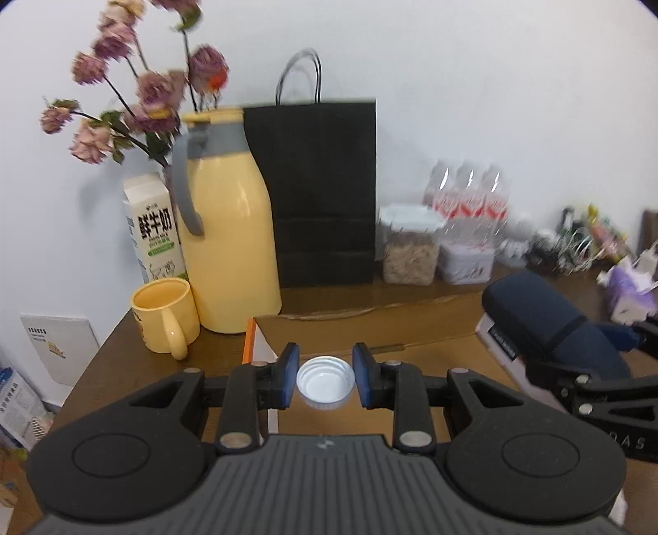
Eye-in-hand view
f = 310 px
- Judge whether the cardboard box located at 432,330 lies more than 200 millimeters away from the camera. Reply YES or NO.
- YES
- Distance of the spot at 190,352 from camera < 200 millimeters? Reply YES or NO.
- NO
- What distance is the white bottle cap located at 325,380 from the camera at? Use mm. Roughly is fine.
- About 127 millimeters from the camera.
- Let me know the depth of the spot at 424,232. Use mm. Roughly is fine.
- 501 millimeters from the camera.
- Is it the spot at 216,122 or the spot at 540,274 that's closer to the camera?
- The spot at 216,122 is nearer.
